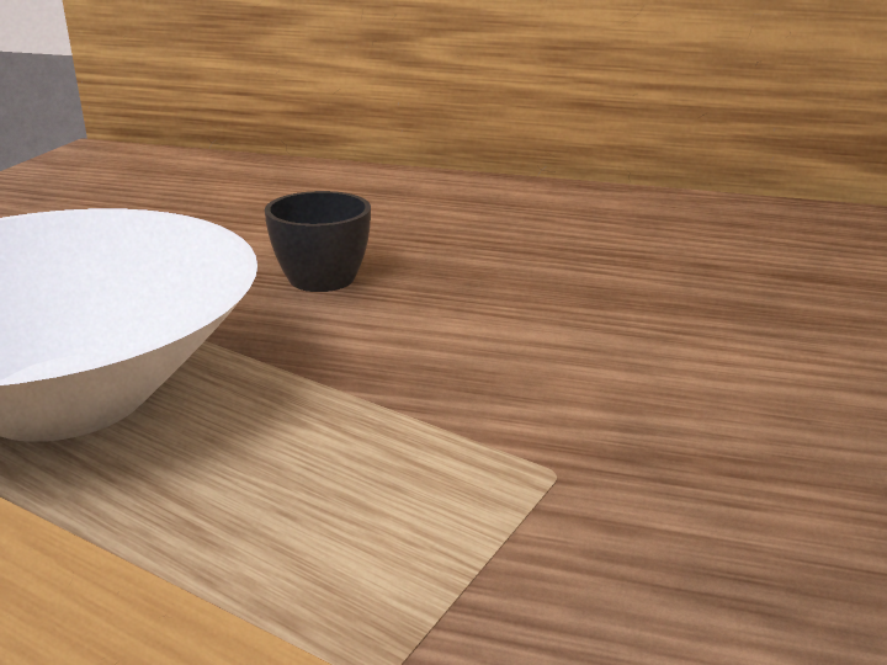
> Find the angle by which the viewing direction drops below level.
about 28°
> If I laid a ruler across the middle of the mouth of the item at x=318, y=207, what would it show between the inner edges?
about 0.07 m
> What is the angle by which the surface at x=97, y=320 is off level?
about 46°
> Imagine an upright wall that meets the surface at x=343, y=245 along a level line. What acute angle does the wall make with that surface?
about 8°
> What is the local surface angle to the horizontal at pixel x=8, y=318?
about 46°
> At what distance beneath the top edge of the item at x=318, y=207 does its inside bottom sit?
about 0.05 m
